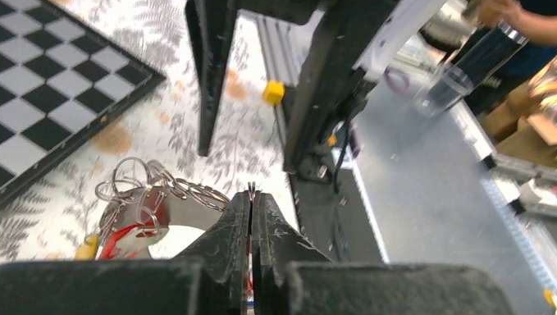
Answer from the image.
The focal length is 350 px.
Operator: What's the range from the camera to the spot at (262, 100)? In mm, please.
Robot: 582 millimeters.
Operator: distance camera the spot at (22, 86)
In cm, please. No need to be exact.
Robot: 37 centimeters.
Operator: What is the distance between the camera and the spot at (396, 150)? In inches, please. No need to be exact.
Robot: 26 inches.
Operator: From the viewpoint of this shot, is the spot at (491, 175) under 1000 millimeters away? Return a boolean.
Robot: True
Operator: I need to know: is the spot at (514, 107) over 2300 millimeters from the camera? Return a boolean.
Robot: True
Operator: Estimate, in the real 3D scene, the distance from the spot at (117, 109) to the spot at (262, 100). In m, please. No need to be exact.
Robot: 0.24 meters.
